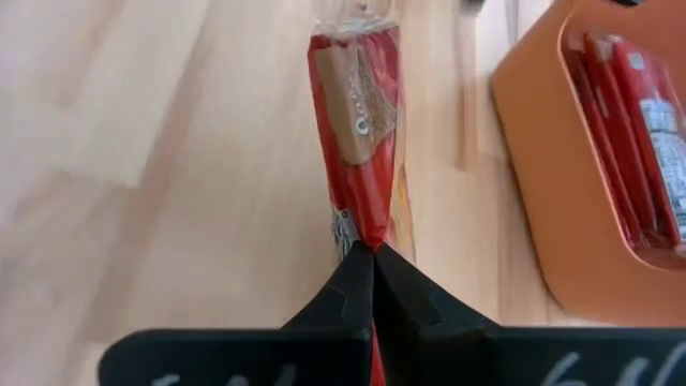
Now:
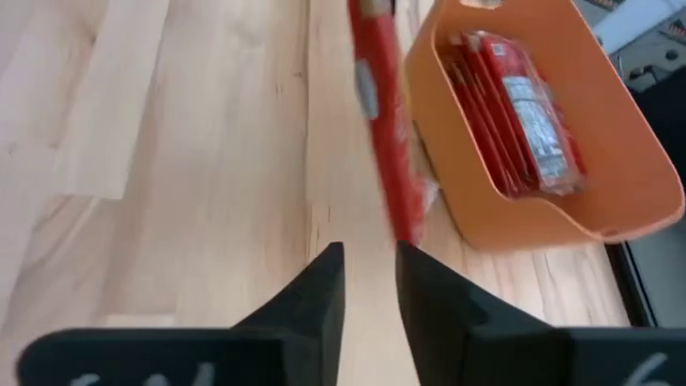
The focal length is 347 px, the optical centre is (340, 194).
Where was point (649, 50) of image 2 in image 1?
out of view
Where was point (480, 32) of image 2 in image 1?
[613, 37]
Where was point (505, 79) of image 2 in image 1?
[642, 102]
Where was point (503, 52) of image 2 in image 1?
[642, 65]
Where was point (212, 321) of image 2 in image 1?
hidden
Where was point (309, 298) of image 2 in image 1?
on the gripper
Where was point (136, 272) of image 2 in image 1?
[140, 289]
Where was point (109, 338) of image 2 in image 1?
on the gripper
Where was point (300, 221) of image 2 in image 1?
hidden
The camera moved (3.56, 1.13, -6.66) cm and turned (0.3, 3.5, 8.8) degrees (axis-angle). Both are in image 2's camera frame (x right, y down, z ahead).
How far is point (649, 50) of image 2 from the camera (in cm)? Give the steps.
Match in image 1: out of view, so can't triangulate
Depth ~ 249.0 cm
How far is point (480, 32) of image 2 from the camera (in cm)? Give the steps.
Match in image 1: (613, 37)
Lens distortion: small
With the camera's turn undone = (613, 37) rotated by (-0.3, -3.5, -8.8) degrees = (554, 9)
Disparity in x = 554 - 480 = 74 px
Pixels from centre = 554 - 340 = 214 px
Depth = (focal length * move right - pixels from centre * move ahead) / disparity = (347 * 3.56 - 214 * (-6.66)) / 74 = (1235.32 - (-1425.24)) / 74 = 2660.56 / 74 = 36.0 cm
